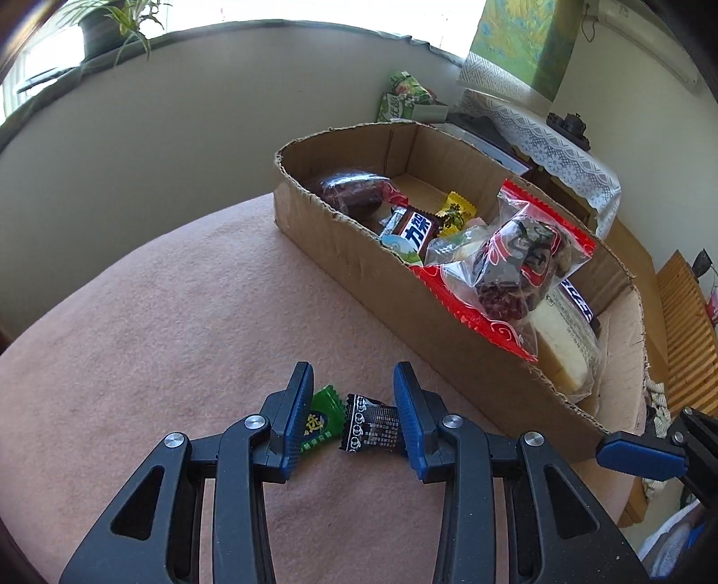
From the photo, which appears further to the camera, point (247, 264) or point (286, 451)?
point (247, 264)

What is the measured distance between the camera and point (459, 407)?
0.442 ft

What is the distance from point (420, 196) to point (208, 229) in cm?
18.5

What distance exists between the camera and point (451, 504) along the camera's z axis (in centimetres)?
4.8

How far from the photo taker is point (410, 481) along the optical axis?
109 mm

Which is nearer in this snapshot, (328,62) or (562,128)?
(328,62)

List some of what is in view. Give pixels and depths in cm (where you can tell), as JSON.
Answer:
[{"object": "brown chocolate bar", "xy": [411, 229], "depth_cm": 17.1}, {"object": "pink cloth", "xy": [157, 337], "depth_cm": 13.1}, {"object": "cardboard box", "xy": [359, 265], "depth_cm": 13.2}, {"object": "black candy", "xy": [373, 427], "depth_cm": 11.7}, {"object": "green candy", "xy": [321, 420], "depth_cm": 11.9}, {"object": "lace-covered shelf", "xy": [561, 148]}]

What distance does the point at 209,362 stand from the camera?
129 millimetres

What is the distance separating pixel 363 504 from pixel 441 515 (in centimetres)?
4.0

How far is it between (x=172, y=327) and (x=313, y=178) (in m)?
0.137

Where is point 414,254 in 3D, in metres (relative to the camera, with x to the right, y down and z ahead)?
(0.033, -0.023, 0.145)

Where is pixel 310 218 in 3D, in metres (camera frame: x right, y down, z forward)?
(-0.022, -0.041, 0.137)

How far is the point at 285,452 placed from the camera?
7.0 cm

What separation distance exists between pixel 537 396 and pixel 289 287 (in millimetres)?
144

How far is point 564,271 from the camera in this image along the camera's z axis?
9.4cm

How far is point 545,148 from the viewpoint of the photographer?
2.271 ft

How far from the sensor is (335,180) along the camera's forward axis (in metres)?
0.167

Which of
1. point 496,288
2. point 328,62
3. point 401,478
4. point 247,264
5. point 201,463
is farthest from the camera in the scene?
point 328,62
